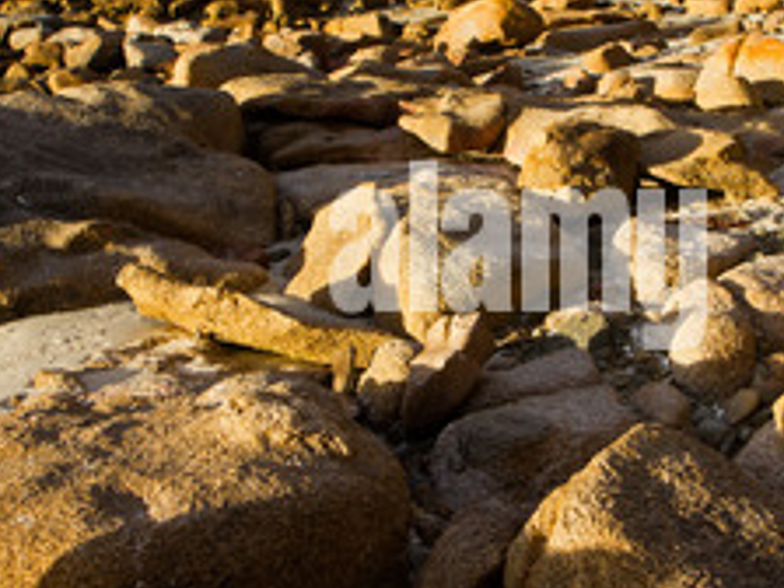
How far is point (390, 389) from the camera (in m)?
4.18
